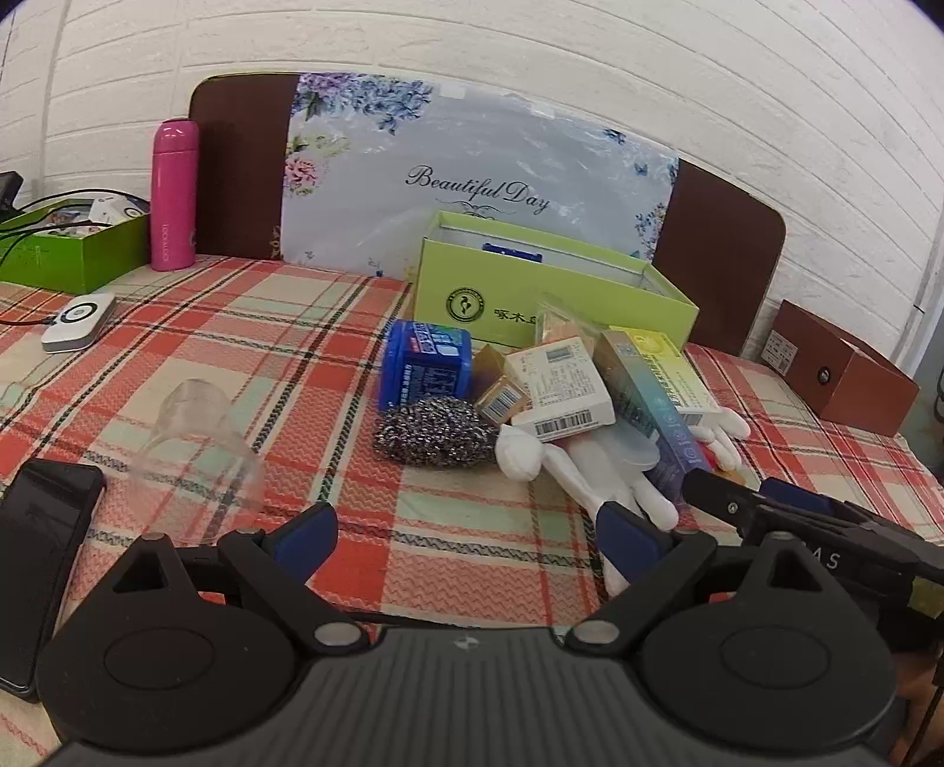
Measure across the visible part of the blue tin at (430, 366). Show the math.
True span: about 5.7 cm
Opposite edges: (381, 365), (471, 367)
Span in the image = sqrt((471 - 381)^2 + (367 - 365)^2) = 90 px
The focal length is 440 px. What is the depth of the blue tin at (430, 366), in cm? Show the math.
Depth = focal length * true span / span in the image = 440 * 5.7 / 90 = 27.9 cm
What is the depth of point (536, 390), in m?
0.306
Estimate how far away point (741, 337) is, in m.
0.576
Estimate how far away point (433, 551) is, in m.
0.213
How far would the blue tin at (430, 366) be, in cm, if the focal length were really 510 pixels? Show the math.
Depth = focal length * true span / span in the image = 510 * 5.7 / 90 = 32.3 cm
